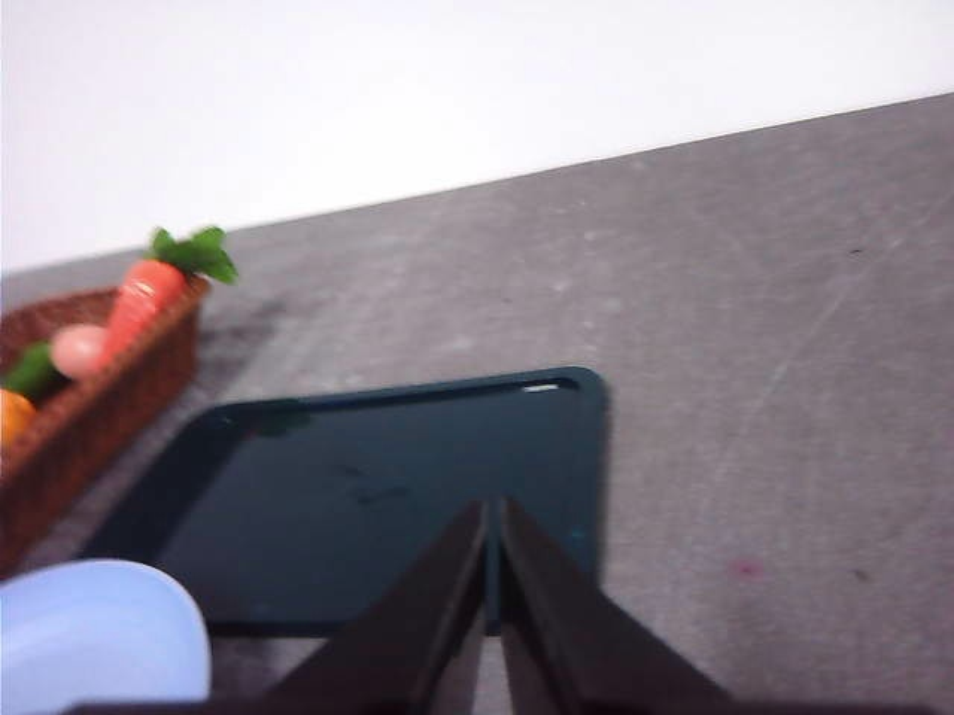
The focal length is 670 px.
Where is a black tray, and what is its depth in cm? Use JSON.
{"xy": [286, 510], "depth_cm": 34.2}
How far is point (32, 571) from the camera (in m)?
0.36
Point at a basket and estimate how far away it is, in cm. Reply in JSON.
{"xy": [97, 413], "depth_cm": 40.2}
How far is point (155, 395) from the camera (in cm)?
45.8
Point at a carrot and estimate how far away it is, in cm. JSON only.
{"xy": [154, 283], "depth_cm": 46.6}
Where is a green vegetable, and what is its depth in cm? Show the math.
Position in the image: (35, 379)
Opposite edges: (21, 358), (45, 395)
Span in the image = √((45 - 21)² + (395 - 358)²) = 44 px
Real span ≈ 3.4 cm
Distance = focal length · real span / span in the image = 670 · 3.4 / 44 = 51.8 cm
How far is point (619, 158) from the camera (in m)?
0.69
